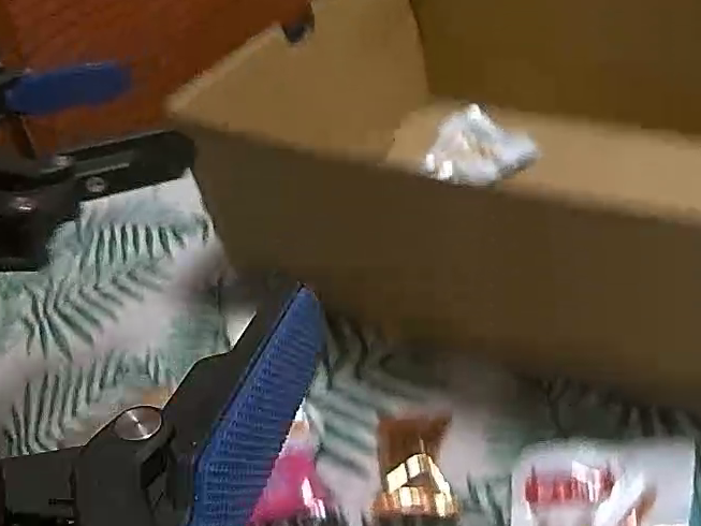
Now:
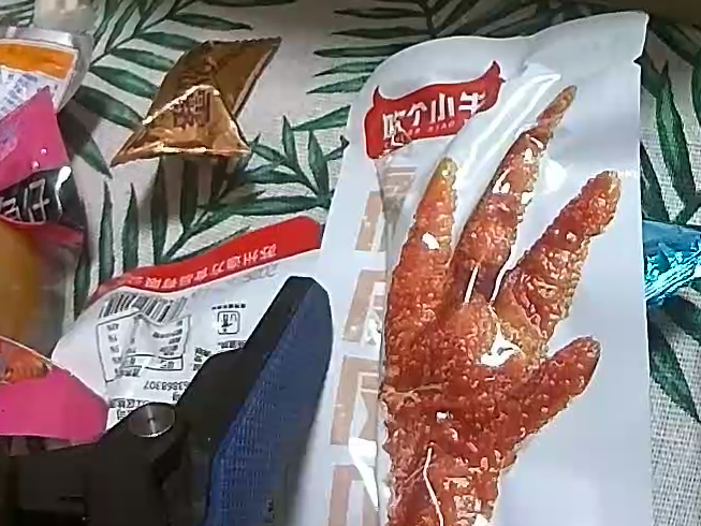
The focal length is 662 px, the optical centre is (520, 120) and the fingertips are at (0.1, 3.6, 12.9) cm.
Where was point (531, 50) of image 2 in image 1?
[627, 458]
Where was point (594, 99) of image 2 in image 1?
[665, 492]
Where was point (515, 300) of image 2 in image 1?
out of view
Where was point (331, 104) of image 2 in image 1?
[498, 467]
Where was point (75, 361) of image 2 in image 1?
out of view
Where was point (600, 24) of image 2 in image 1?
[668, 445]
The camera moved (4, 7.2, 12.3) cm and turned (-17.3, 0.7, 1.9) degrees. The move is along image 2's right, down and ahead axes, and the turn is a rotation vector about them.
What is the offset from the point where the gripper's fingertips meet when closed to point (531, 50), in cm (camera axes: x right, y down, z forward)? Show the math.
Match in image 1: (627, 458)
Lens distortion: too large to triangulate
Depth: about 14.3 cm
Right of the camera = (x - centre x) * depth / focal length = (531 - 520) * 14.3 / 662 = 0.2 cm
Down from the camera = (y - centre y) * depth / focal length = (50 - 120) * 14.3 / 662 = -1.5 cm
Offset = (right, down, depth) - fingertips = (0.2, -1.5, 14.3) - (0.1, 3.6, 12.9) = (0.1, -5.1, 1.4) cm
Between the fingers? no
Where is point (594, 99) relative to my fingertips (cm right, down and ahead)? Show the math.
Match in image 1: (665, 492)
Lens distortion: too large to triangulate
Depth: about 13.0 cm
Right of the camera = (x - centre x) * depth / focal length = (594 - 520) * 13.0 / 662 = 1.5 cm
Down from the camera = (y - centre y) * depth / focal length = (99 - 120) * 13.0 / 662 = -0.4 cm
Offset = (right, down, depth) - fingertips = (1.5, -0.4, 13.0) - (0.1, 3.6, 12.9) = (1.4, -4.0, 0.1) cm
Between the fingers? no
